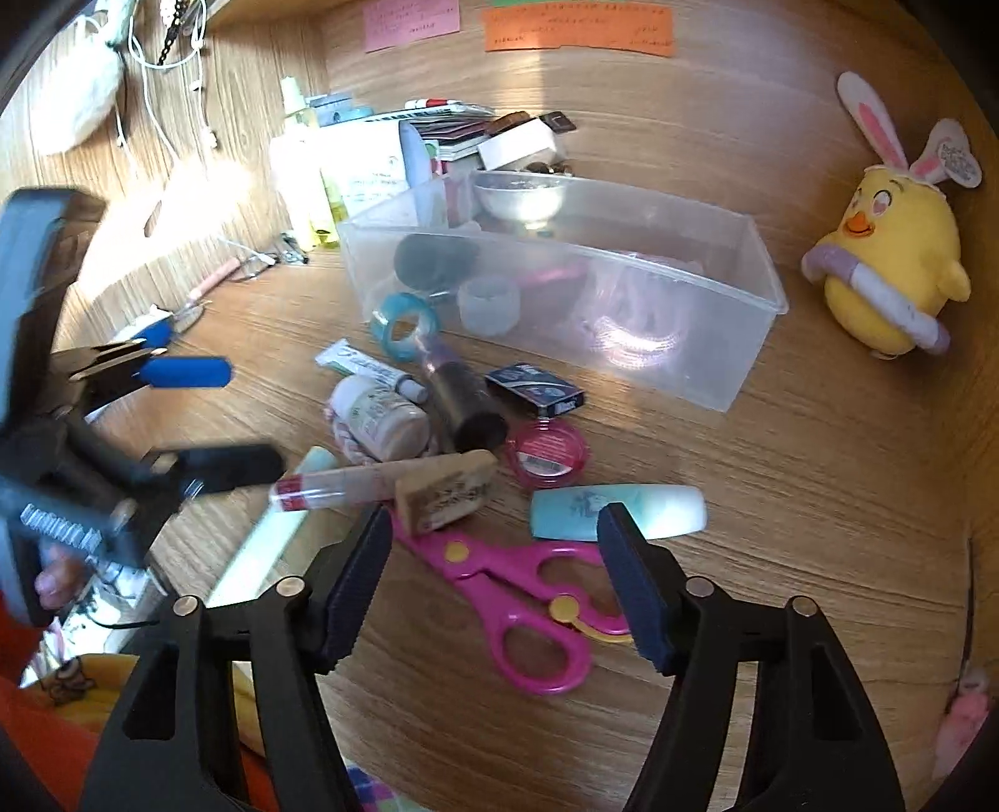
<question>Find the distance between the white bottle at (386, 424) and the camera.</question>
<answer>~160mm</answer>
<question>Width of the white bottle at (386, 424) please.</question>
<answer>~28mm</answer>
